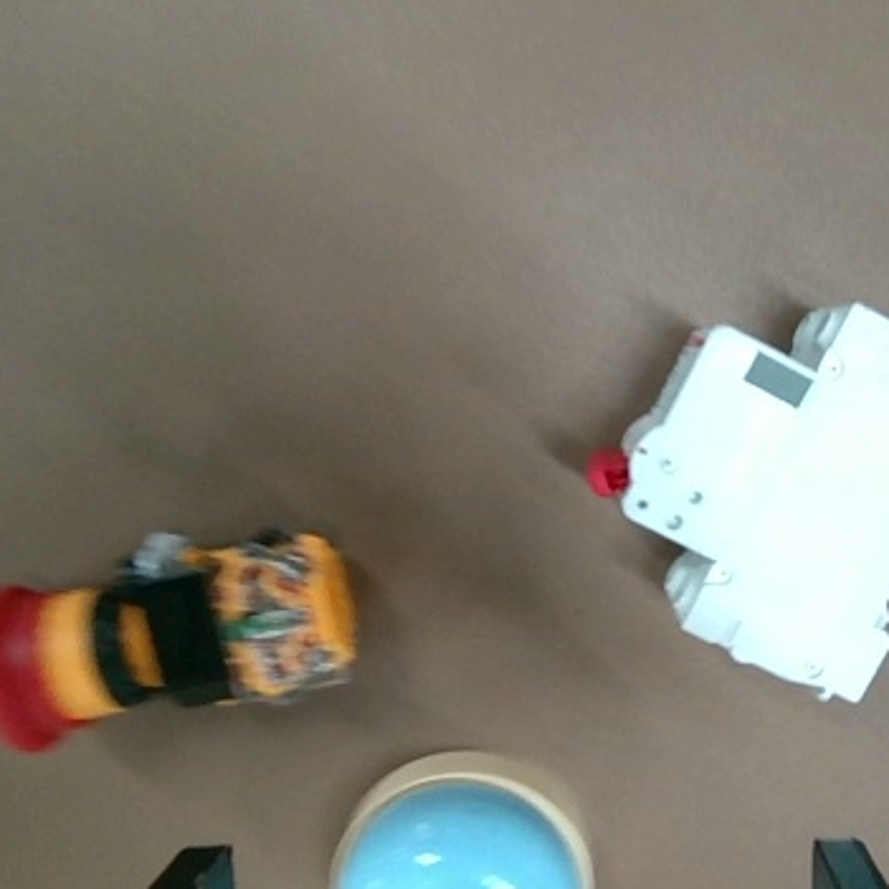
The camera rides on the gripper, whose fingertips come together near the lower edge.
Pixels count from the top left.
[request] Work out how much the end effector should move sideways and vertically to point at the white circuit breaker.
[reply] right by 0.055 m, then up by 0.062 m
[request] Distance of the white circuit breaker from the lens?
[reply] approx. 0.203 m
